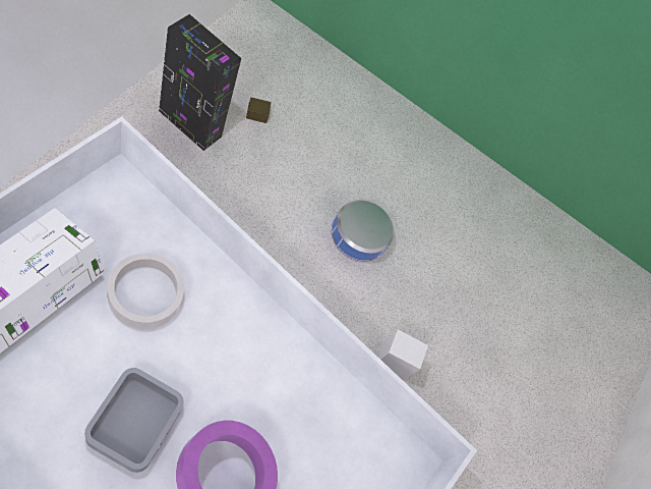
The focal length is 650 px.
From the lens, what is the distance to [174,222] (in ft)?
2.82

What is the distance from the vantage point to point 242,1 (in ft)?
3.57

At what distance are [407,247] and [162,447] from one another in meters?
0.44

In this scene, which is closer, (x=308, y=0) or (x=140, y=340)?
(x=140, y=340)

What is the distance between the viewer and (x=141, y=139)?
82.0cm

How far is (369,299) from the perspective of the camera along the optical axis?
0.90 meters

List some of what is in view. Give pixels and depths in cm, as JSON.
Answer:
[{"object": "box", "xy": [197, 80], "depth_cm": 82.8}, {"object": "can", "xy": [362, 230], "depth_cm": 90.3}, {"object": "block", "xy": [258, 110], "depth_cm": 96.7}]

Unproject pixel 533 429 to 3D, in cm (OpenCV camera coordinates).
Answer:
(27.6, 24.6, 87.9)

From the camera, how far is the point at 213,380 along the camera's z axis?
77.8cm

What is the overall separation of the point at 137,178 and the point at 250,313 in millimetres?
243

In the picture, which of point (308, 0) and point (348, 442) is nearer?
point (348, 442)

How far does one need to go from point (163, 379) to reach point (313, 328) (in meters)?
0.20

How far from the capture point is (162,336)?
0.78 metres

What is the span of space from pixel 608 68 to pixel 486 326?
38.0 centimetres

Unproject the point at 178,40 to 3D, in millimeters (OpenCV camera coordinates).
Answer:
(-183, -255, 800)

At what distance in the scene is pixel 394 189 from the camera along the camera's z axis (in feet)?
3.27

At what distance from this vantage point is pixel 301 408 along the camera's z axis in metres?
0.80

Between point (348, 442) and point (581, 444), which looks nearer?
point (348, 442)
